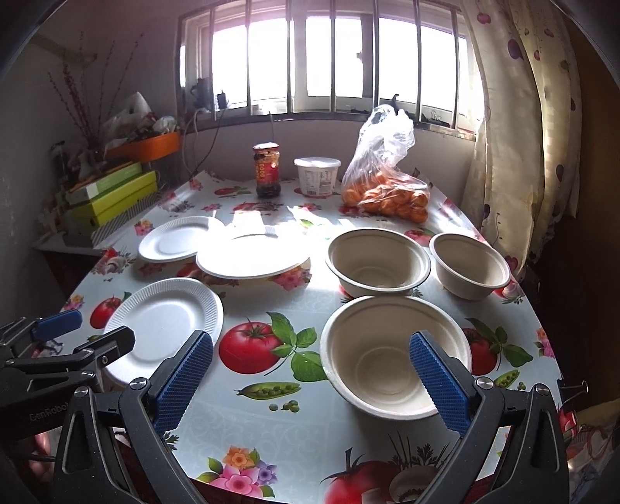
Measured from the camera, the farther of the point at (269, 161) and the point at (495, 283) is the point at (269, 161).
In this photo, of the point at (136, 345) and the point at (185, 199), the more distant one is the point at (185, 199).
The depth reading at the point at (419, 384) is 0.188 metres.
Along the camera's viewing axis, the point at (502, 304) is 0.263 metres out.
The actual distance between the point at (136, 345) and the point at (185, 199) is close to 0.493 metres.
